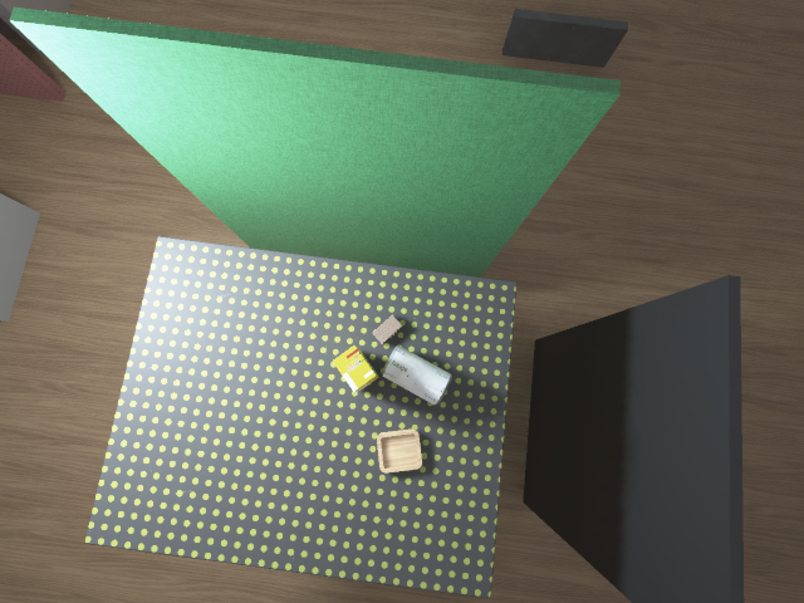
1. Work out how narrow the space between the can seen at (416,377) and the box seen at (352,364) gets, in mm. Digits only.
8
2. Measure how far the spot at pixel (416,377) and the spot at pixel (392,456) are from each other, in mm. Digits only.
165
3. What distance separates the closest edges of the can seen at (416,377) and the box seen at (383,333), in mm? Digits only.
24
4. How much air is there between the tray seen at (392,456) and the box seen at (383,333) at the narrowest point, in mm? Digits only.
169
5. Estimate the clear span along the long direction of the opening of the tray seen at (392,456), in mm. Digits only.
66
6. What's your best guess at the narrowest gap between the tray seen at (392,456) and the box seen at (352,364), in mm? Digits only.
90
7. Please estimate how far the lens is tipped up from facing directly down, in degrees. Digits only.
11
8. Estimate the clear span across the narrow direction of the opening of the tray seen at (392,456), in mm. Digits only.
58
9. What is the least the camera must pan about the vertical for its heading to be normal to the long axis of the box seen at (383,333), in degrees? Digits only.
42
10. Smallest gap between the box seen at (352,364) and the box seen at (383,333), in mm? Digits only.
40
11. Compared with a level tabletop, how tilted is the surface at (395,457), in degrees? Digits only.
0
